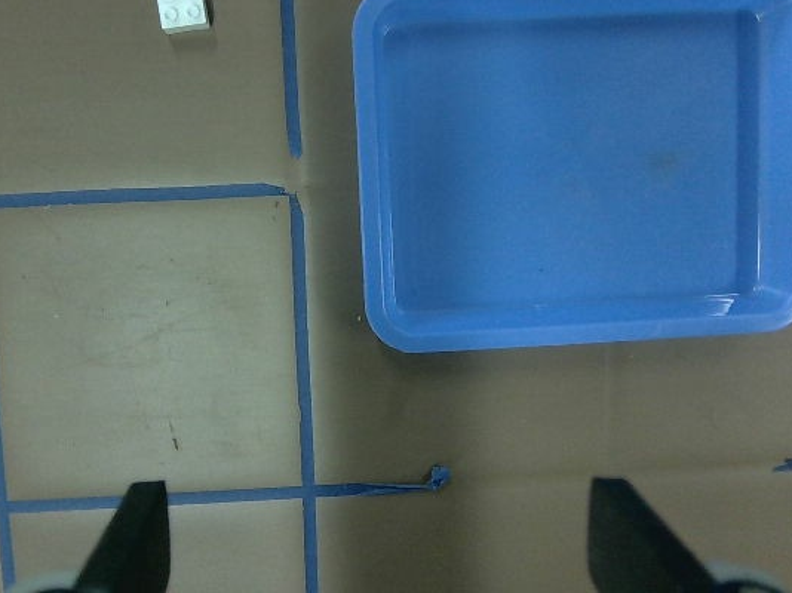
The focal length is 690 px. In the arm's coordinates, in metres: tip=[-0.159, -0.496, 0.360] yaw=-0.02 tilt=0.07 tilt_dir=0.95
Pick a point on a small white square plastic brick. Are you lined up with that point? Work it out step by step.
Small white square plastic brick: pixel (181, 0)
Where the gripper would land: (330, 287)
Offset right in the image ≈ -0.104 m
Offset up in the image ≈ 0.212 m
Image right, in the arm's axes = (cos(yaw), sin(yaw)) = (cos(-0.02), sin(-0.02)) = (1.000, -0.020)
Image up, in the arm's axes = (-sin(yaw), cos(yaw)) = (0.020, 1.000)
Move = offset right · image right + offset up · image up = -0.104 · (1.000, -0.020) + 0.212 · (0.020, 1.000) = (-0.100, 0.214) m
New position = tip + move = (-0.159, -0.496) + (-0.100, 0.214) = (-0.259, -0.282) m
Distance to move = √((-0.100)² + 0.214²) = 0.236 m
Lined up (within 0.02 m)? 0.236 ≥ 0.02, so no
